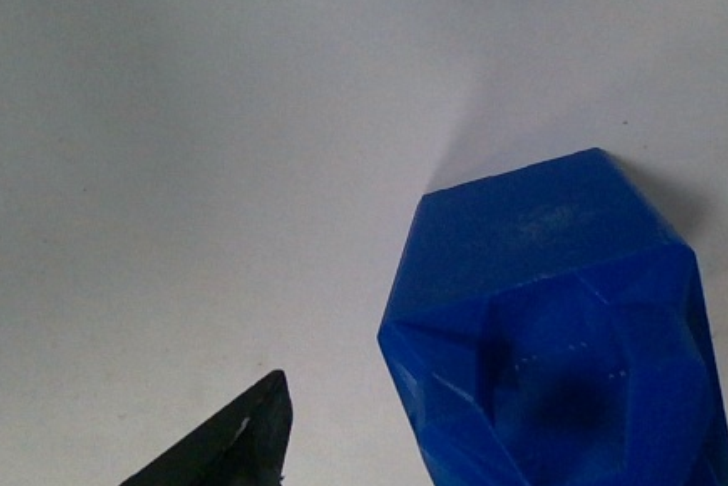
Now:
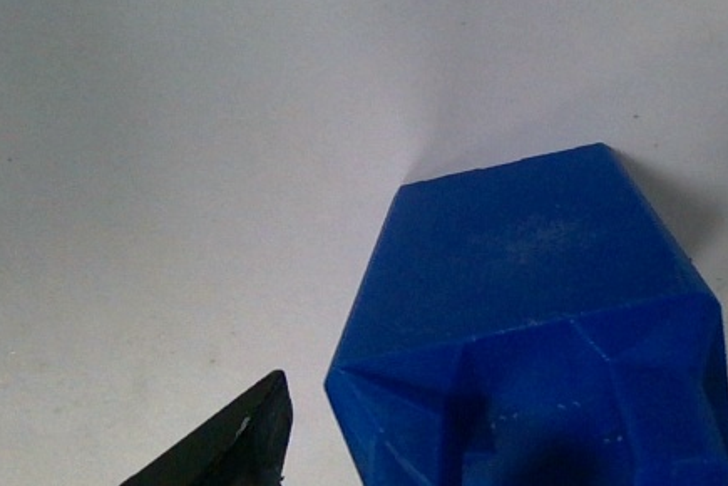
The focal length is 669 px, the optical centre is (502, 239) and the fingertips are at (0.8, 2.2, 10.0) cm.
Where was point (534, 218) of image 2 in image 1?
[541, 207]
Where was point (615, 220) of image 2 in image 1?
[607, 200]
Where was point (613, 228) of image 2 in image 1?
[606, 207]
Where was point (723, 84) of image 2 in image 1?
[701, 90]
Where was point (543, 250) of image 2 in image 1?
[550, 228]
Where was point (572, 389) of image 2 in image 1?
[579, 332]
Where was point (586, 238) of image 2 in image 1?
[585, 216]
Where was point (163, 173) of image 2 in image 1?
[215, 195]
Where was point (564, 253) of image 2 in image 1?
[568, 228]
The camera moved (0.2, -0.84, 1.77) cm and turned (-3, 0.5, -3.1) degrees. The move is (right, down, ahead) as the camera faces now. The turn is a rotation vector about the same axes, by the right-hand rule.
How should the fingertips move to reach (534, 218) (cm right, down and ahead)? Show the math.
Same point in image 1: (541, 207)
Lens distortion: small
Corrected for the turn = (541, 207) rotated by (3, -0.5, 3.1) degrees = (538, 174)
Shift in y = 174 - 218 = -44 px
Pixels from centre = 174 - 239 = -65 px
Depth = (focal length * move down - pixels from centre * move ahead) / shift = (669 * (-0.84) - (-65) * 1.77) / (-44) = (-561.96 - (-115.05)) / (-44) = -446.91 / (-44) = 10.2 cm
Right of the camera = (x - centre x) * depth / focal length = (534 - 502) * 10.2 / 669 = 0.5 cm
Down from the camera = (y - centre y) * depth / focal length = (218 - 239) * 10.2 / 669 = -0.3 cm
From the fingertips = (right, down, depth) - fingertips = (0.5, -0.3, 10.2) - (0.8, 2.2, 10.0) = (-0.3, -2.5, 0.2) cm
If I closed now, would that point be between the fingertips? no
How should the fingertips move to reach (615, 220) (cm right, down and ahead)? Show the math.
Same point in image 1: (607, 200)
Lens distortion: small
Corrected for the turn = (607, 200) rotated by (3, -0.5, 3.1) degrees = (604, 170)
Shift in y = 170 - 220 = -50 px
Pixels from centre = 170 - 239 = -69 px
Depth = (focal length * move down - pixels from centre * move ahead) / shift = (669 * (-0.84) - (-69) * 1.77) / (-50) = (-561.96 - (-122.13)) / (-50) = -439.83 / (-50) = 8.8 cm
Right of the camera = (x - centre x) * depth / focal length = (615 - 502) * 8.8 / 669 = 1.5 cm
Down from the camera = (y - centre y) * depth / focal length = (220 - 239) * 8.8 / 669 = -0.2 cm
From the fingertips = (right, down, depth) - fingertips = (1.5, -0.2, 8.8) - (0.8, 2.2, 10.0) = (0.7, -2.4, -1.2) cm
If I closed now, would that point be between the fingertips? no
